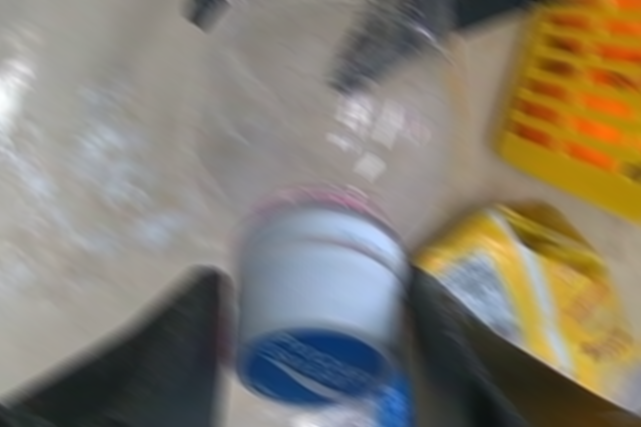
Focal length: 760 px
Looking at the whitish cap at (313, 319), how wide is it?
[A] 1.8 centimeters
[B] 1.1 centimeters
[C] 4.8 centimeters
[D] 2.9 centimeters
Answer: [D]
